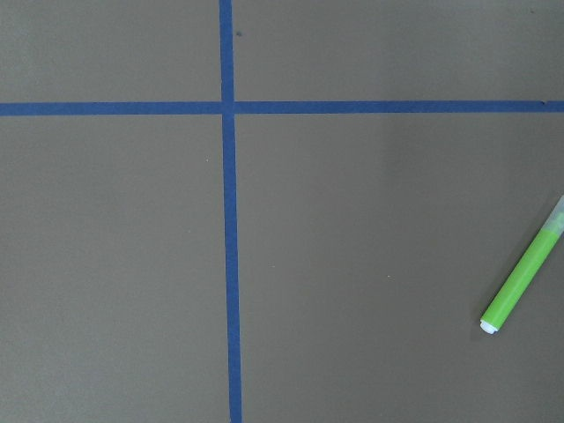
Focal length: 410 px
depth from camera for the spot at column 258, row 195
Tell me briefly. The spot at column 258, row 195 sits 335 millimetres from the camera.
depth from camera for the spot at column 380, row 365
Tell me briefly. The spot at column 380, row 365 sits 346 millimetres from the camera.
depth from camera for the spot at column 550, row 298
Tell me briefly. The spot at column 550, row 298 sits 354 millimetres from the camera.
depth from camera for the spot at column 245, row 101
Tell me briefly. The spot at column 245, row 101 sits 332 millimetres from the camera.
